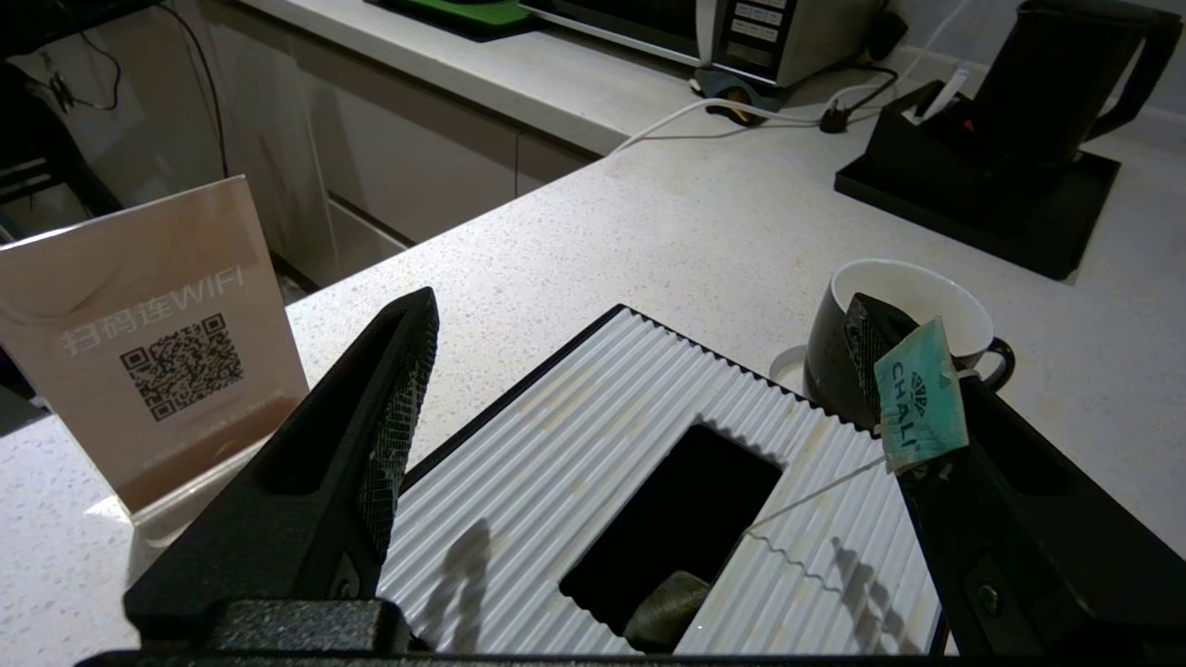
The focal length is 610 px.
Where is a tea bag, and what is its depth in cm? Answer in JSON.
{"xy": [668, 606], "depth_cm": 14.6}
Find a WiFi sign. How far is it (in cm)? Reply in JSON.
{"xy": [147, 342], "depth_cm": 25.6}
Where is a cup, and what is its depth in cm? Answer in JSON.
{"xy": [833, 365], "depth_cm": 34.9}
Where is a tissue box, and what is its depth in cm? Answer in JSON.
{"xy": [556, 436], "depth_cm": 17.6}
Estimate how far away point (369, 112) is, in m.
1.086
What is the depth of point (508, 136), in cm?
88.9
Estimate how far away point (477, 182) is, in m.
0.990
